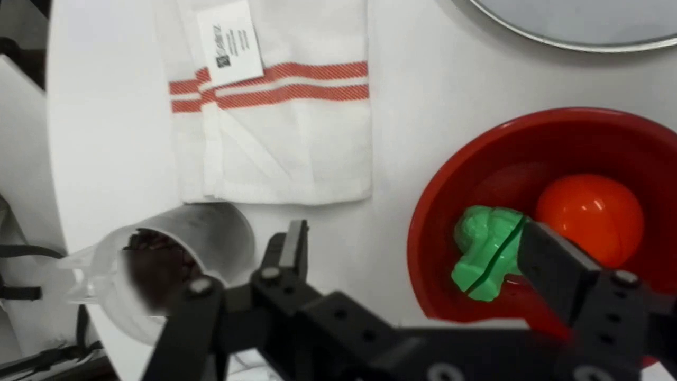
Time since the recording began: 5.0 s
Tell me how far into the scene the towel at (280, 148) sits, measured from the camera. 266 mm
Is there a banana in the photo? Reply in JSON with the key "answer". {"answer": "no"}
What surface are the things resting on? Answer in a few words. A white table
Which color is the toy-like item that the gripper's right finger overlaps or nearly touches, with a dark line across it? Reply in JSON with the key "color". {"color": "green"}
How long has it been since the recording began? It has been 5.0 seconds since the recording began.
